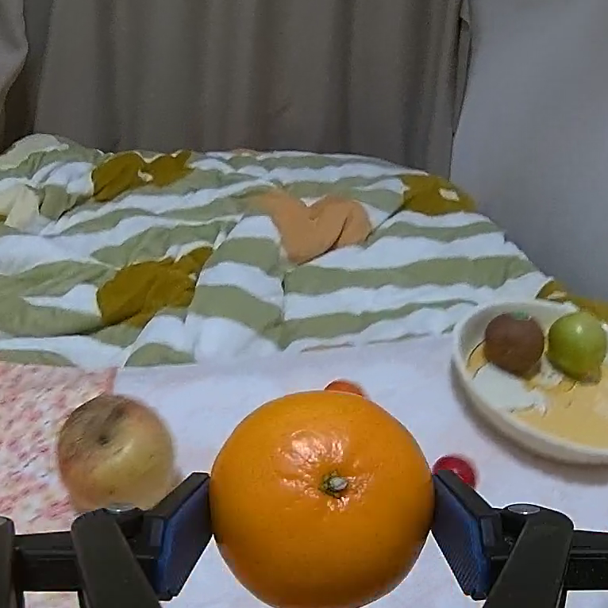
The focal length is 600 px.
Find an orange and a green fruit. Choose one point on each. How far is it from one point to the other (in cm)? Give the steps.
Orange: at (321, 493), depth ~ 12.3 cm
Green fruit: at (577, 336), depth ~ 47.8 cm
Gap across the image ~ 22.1 cm
Depth gap = 47.8 - 12.3 = 35.5 cm
Distance = sqrt(gap across the image**2 + depth gap**2) = sqrt(22.1**2 + 35.5**2) = 41.8 cm
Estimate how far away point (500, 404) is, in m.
0.45
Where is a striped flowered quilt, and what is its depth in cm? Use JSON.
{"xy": [56, 250], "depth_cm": 85.8}
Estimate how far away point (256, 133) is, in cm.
148.5
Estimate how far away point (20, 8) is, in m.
0.99
